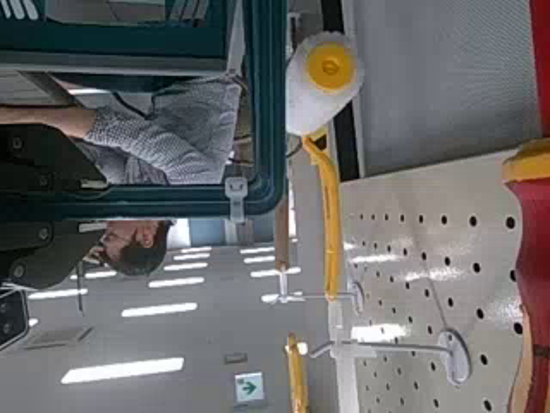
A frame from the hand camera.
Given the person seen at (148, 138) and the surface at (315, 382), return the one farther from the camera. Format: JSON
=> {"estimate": "surface at (315, 382)"}
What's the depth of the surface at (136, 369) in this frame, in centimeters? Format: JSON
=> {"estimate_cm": 312.1}
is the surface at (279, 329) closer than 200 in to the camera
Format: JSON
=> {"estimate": true}
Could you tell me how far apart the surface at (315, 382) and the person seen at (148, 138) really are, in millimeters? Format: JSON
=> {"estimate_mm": 2289}
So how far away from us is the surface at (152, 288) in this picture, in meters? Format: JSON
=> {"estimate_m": 3.625}
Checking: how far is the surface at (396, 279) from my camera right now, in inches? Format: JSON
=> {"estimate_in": 13.5}
